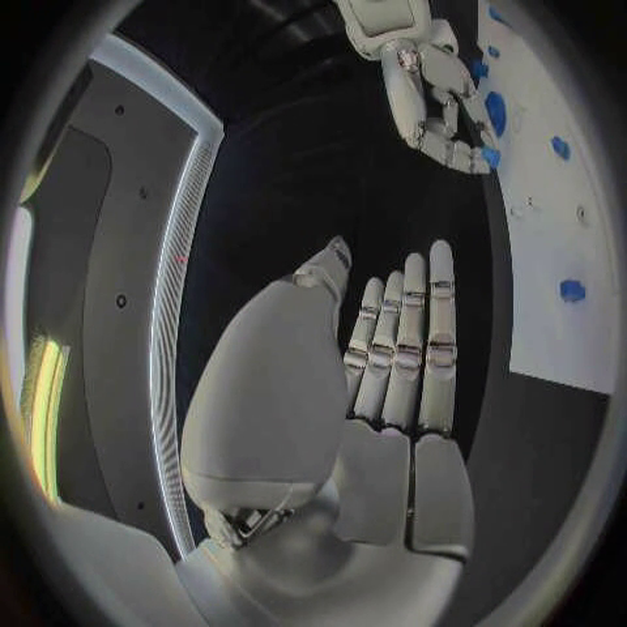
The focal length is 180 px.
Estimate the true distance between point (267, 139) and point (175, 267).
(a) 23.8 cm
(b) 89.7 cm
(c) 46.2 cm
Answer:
b
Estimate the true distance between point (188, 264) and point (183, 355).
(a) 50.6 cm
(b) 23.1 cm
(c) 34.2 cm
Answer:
a
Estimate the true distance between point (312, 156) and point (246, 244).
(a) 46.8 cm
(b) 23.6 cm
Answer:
a
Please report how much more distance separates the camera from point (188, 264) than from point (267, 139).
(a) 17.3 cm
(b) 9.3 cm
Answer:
a
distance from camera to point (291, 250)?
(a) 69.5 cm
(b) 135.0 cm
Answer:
a
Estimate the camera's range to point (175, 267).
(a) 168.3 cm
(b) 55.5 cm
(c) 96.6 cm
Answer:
c
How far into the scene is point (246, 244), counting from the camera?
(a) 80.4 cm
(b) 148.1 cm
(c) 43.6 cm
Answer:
a
